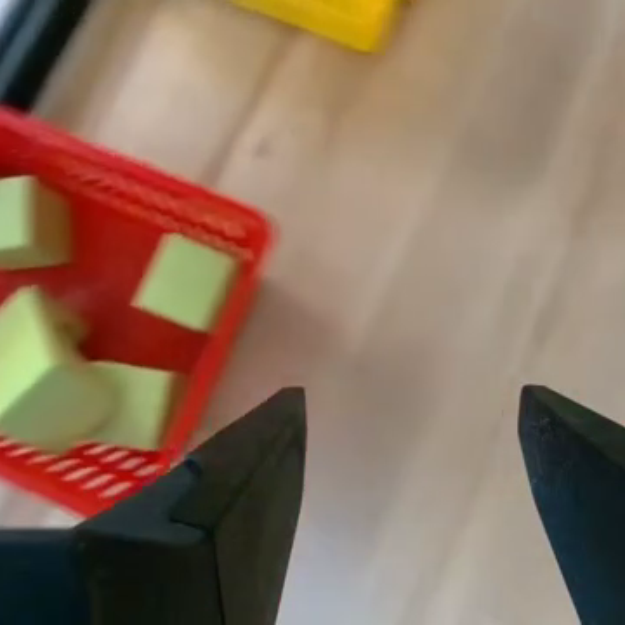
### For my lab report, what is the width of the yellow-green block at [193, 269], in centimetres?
Width-wise, the yellow-green block at [193, 269] comes in at 3.1 centimetres.

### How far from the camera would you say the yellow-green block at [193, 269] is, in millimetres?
The camera sees the yellow-green block at [193, 269] at a depth of 213 millimetres.

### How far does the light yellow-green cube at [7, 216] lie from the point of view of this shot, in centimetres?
The light yellow-green cube at [7, 216] appears at a camera distance of 21.7 centimetres.

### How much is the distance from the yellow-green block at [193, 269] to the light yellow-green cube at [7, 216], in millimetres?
The yellow-green block at [193, 269] and the light yellow-green cube at [7, 216] sit about 78 millimetres from each other.

